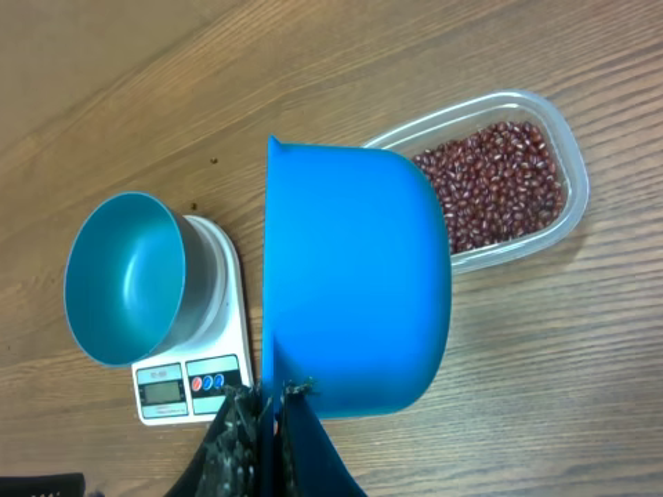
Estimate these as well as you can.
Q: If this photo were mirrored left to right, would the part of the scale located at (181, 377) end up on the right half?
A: Yes.
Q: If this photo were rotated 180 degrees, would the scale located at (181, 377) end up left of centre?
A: No.
